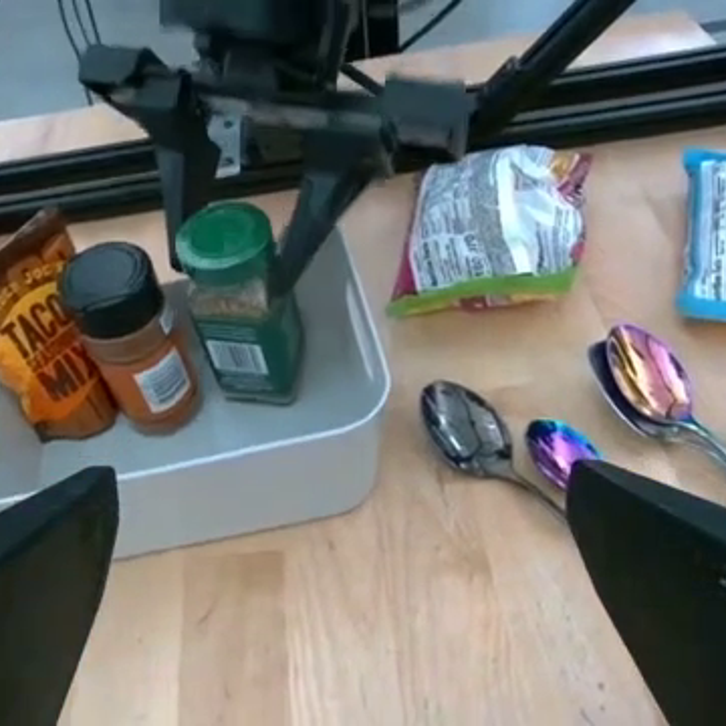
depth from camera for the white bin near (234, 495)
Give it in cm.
28.4 centimeters
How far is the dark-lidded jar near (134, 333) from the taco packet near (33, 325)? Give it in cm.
5.2 centimeters
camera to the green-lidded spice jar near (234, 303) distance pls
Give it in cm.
29.8 centimeters
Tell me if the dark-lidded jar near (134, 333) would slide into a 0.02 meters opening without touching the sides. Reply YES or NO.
NO
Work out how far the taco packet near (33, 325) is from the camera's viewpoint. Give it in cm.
30.7 centimeters
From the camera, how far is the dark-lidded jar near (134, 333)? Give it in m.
0.296 meters
